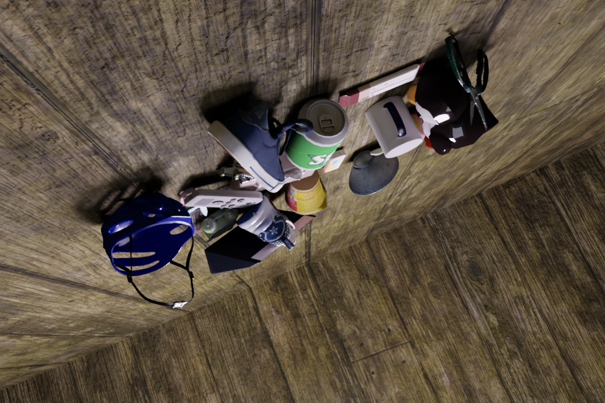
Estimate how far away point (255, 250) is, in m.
1.45
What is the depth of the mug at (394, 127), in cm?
114.8
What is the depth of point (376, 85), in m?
1.04
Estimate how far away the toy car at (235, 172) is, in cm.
112.0
